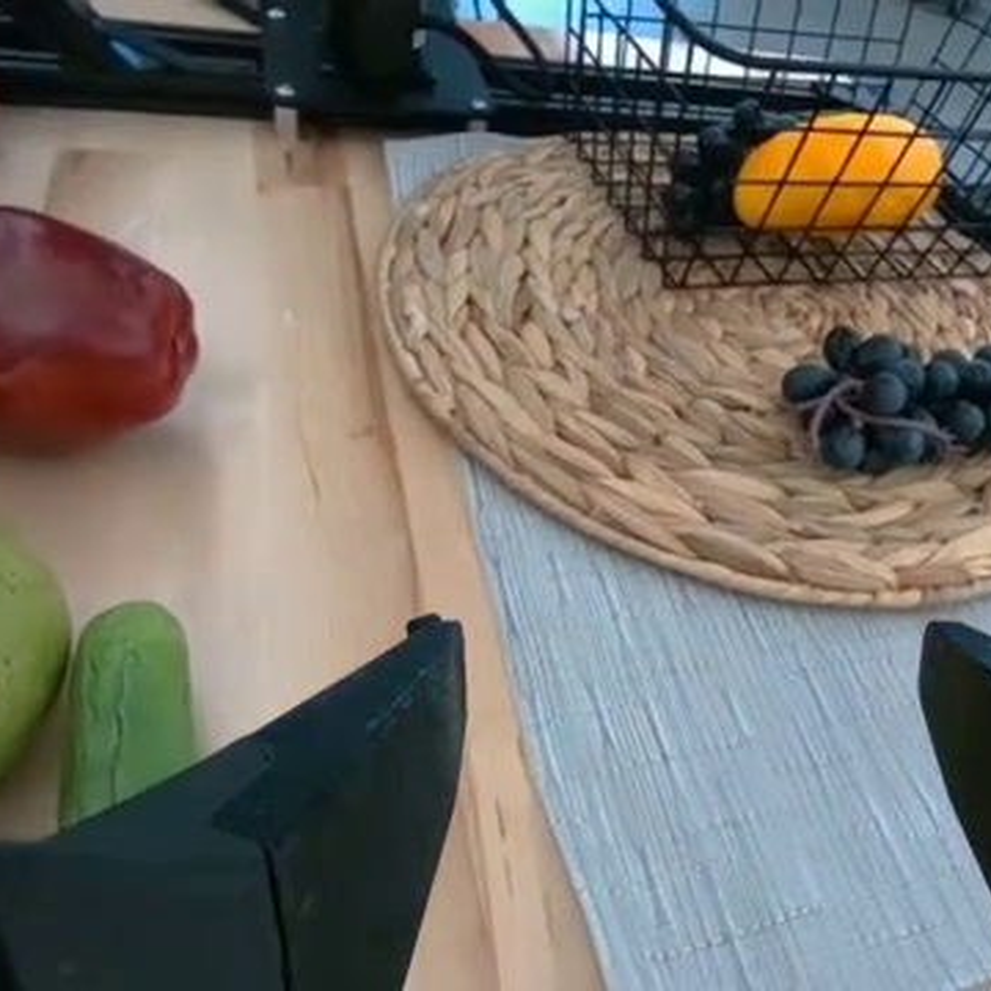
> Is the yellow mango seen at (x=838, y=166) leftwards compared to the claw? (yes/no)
no
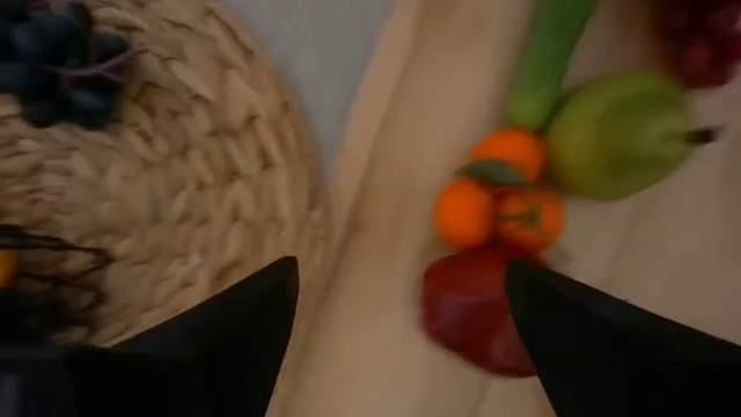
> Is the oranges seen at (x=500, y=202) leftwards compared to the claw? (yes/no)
no
